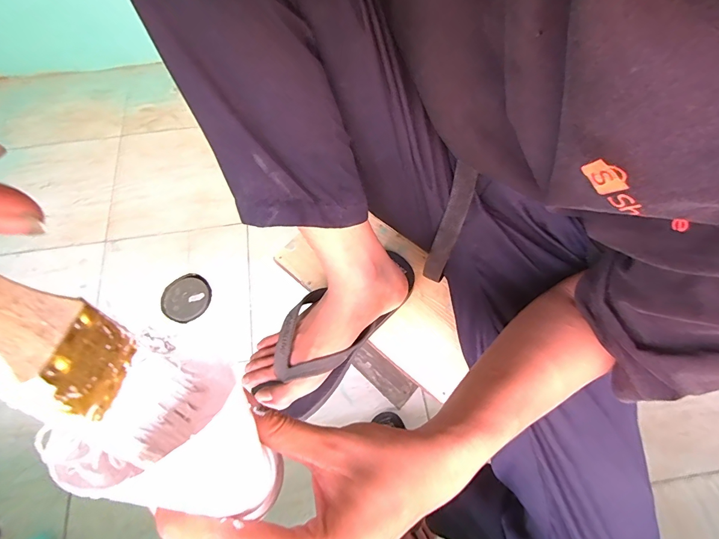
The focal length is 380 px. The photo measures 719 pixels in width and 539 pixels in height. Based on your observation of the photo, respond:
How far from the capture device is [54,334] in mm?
102

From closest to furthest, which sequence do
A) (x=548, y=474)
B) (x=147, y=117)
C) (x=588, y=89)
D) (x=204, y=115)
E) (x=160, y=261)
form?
(x=588, y=89), (x=204, y=115), (x=548, y=474), (x=160, y=261), (x=147, y=117)

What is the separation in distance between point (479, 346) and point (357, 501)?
27.4 cm

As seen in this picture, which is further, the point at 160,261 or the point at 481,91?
the point at 160,261

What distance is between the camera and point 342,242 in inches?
15.55

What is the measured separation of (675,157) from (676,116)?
0.76 inches

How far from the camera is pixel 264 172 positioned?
312mm

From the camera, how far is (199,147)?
123.1cm

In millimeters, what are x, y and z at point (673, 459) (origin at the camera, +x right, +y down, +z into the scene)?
(693, 419, 830)

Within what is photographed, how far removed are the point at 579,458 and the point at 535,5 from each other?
391mm

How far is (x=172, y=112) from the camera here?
1.290m

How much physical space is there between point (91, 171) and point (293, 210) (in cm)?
123.5

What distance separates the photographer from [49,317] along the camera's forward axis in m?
0.101

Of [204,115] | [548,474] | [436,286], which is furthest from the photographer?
[436,286]

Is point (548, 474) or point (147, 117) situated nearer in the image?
point (548, 474)

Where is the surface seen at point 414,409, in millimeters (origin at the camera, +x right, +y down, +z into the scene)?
(127, 325, 872)

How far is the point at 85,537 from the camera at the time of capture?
793 millimetres

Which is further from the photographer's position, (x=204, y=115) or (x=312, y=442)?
(x=204, y=115)

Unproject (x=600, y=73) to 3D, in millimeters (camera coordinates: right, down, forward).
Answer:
(114, -93, 178)

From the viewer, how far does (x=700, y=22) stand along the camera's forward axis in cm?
15.5

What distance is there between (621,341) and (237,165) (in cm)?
33.0

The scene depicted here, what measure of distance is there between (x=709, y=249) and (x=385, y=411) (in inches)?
30.11

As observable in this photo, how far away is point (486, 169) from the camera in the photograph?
34.8 cm
